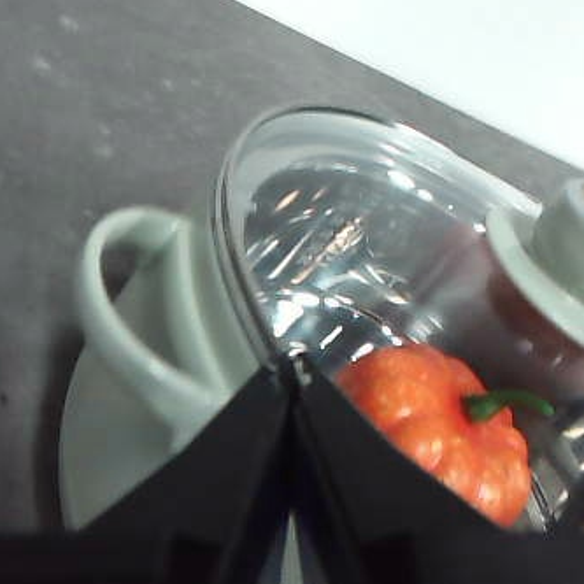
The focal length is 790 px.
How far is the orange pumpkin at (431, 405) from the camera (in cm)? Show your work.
Physical span: about 7.5 cm
Endpoints: (372, 351), (528, 495)
Span in pixels = sqrt((528 - 372)^2 + (495 - 351)^2) = 212 px
Distance = focal length * physical span / span in pixels = 790 * 7.5 / 212 = 27.9 cm
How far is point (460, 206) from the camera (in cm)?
37.6
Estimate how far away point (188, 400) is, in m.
0.204
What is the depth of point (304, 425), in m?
0.104
